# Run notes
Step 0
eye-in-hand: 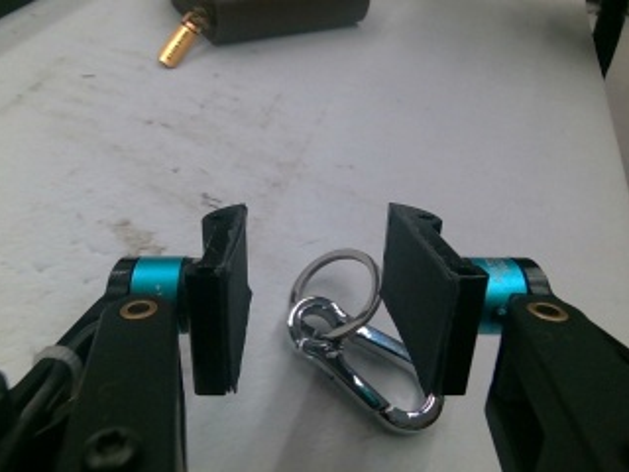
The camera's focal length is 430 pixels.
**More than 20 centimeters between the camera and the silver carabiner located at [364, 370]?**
no

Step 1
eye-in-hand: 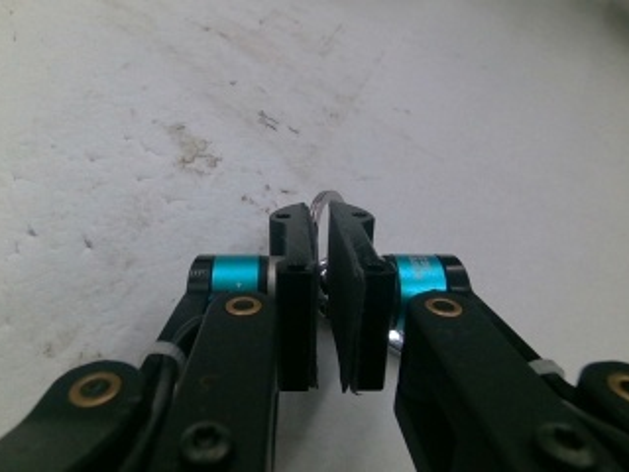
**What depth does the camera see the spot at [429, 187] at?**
15.8 centimeters

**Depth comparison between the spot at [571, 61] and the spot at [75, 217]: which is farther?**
the spot at [571, 61]

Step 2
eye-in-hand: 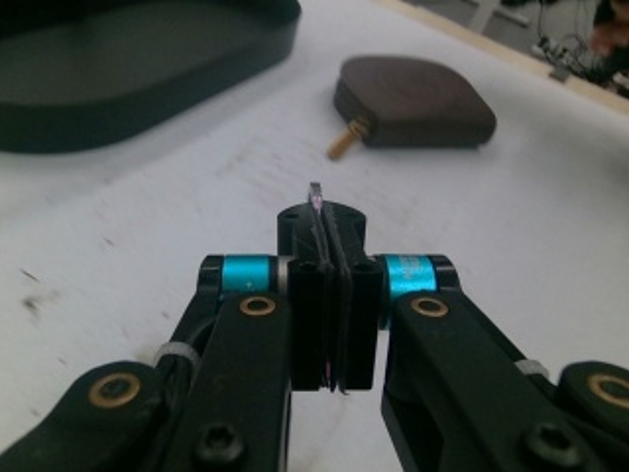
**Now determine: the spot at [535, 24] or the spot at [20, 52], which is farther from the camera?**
the spot at [535, 24]

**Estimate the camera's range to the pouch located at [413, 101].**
29.3 centimeters

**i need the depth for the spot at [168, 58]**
30.5 centimeters

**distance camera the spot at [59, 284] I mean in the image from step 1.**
10.0 centimeters

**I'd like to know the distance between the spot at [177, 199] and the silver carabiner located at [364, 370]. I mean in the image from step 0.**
8.7 centimeters

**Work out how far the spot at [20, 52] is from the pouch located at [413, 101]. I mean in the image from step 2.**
26.4 centimeters

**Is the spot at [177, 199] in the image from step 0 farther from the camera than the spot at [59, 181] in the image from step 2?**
no

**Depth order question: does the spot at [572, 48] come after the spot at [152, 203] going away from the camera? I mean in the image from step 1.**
yes

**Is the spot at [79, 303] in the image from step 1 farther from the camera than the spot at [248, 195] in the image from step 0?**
no

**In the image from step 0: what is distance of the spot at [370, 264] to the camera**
14.7 centimeters

